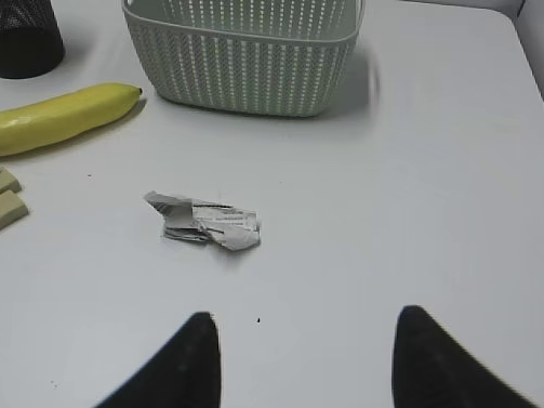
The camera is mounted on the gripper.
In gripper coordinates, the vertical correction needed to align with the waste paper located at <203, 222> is 8.2 centimetres down.
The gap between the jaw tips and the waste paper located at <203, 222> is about 29.9 centimetres.
